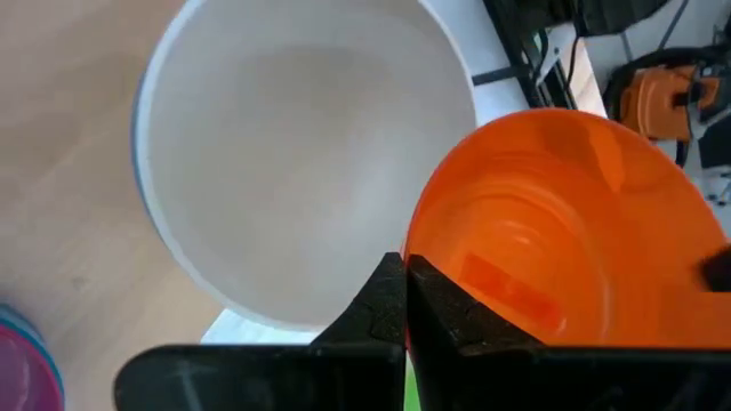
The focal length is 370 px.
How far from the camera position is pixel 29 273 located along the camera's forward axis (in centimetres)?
20.3

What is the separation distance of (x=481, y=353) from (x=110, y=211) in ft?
0.791

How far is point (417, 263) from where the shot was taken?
9.7cm

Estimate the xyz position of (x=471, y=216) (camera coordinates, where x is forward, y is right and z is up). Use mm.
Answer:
(150, 42, -4)

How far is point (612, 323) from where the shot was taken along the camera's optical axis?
0.150 m

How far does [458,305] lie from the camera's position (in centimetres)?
7.2

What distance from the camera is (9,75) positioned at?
7.66 inches

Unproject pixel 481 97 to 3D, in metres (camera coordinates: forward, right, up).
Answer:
(0.471, 0.145, 0.141)

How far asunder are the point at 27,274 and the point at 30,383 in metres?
0.058

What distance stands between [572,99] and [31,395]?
0.686m

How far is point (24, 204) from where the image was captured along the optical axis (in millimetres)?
199

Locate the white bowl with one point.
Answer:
(296, 160)

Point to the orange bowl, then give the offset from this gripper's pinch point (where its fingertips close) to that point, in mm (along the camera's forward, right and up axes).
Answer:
(548, 268), offset (45, 65, -7)

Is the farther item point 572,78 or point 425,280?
point 572,78

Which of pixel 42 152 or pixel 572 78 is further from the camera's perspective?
pixel 572 78

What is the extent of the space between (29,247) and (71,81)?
0.095 metres

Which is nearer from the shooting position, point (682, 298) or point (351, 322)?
point (351, 322)

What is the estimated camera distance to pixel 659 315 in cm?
14.1

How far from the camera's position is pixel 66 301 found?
0.214 m
